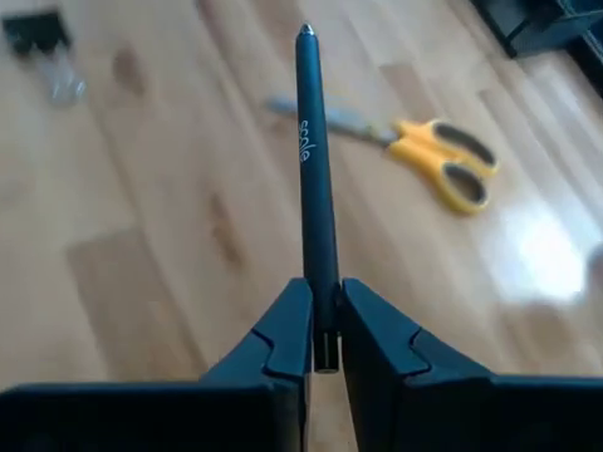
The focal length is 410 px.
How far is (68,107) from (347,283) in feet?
0.685

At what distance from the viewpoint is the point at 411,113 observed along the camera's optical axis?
0.332 m

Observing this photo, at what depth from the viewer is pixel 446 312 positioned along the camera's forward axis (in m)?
0.272

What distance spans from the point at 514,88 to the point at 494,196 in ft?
0.457

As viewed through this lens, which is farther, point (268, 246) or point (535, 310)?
point (535, 310)

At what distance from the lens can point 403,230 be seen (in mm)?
285

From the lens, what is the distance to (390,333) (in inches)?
2.92

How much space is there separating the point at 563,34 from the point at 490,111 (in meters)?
0.151

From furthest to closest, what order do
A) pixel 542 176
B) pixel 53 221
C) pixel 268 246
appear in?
pixel 542 176
pixel 268 246
pixel 53 221

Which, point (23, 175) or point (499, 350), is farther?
point (499, 350)

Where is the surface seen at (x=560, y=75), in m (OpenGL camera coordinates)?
(0.277, 0.161, -0.443)

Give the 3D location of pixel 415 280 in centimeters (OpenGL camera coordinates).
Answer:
(7.5, -3.6, -27.3)

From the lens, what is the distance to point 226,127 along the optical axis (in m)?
0.262

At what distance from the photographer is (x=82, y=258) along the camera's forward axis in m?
0.201

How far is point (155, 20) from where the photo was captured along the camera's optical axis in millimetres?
274

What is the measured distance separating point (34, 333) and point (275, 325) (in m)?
0.161

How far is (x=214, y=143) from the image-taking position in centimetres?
25.4

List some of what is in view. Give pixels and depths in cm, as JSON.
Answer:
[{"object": "yellow-handled scissors", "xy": [429, 143], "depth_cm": 31.7}, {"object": "black pen", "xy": [312, 163], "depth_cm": 12.2}, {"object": "black clip", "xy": [35, 33], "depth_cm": 22.7}]
